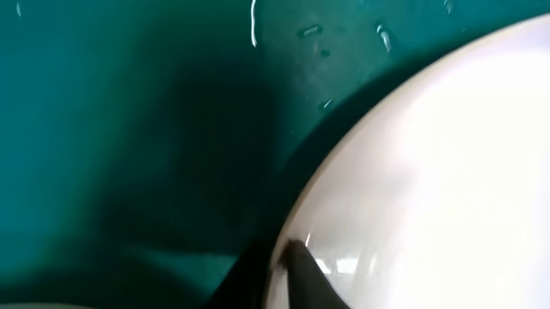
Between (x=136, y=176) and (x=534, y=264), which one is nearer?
(x=136, y=176)

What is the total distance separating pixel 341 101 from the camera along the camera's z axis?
8.9 centimetres

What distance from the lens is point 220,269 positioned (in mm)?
101

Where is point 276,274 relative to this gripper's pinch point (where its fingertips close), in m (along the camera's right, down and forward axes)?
(0.001, 0.006, -0.003)

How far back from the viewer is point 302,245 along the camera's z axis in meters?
0.088

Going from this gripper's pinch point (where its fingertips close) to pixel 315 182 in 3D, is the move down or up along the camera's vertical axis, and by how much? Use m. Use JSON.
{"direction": "up", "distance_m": 0.025}

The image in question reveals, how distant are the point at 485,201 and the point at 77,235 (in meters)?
0.146

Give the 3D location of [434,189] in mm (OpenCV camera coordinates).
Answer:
(56, 12, 98)

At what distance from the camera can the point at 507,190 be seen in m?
0.103

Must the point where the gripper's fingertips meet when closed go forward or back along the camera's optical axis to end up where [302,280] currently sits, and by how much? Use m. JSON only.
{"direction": "back", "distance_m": 0.029}

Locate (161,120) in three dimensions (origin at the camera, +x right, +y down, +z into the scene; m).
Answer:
(-0.036, -0.011, 0.087)

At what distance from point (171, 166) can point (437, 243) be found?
10.0 cm

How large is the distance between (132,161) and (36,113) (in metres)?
0.031

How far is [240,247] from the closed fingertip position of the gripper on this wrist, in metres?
0.013

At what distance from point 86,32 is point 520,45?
0.135m

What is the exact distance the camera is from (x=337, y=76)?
0.286 feet

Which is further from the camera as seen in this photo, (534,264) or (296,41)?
(534,264)

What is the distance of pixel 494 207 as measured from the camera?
103mm

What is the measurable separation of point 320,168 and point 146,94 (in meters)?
0.059

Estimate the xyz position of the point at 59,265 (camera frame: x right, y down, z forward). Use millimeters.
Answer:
(-76, 38, 96)

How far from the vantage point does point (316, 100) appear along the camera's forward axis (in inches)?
3.48

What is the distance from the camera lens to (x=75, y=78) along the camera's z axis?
82mm

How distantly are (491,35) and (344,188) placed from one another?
0.225ft

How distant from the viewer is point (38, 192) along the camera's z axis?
89 mm
